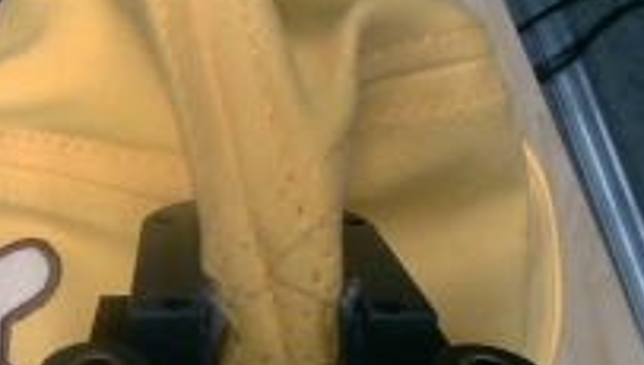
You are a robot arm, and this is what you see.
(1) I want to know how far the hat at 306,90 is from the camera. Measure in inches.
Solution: 4
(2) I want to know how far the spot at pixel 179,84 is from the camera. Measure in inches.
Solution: 4
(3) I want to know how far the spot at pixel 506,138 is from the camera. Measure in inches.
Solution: 6
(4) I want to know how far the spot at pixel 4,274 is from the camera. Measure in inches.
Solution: 4
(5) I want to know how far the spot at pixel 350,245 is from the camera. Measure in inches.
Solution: 4
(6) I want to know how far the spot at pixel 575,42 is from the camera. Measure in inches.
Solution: 58
